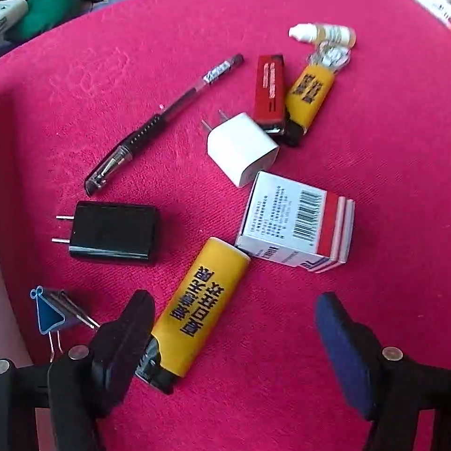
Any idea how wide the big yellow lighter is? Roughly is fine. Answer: My estimate is 24 millimeters.
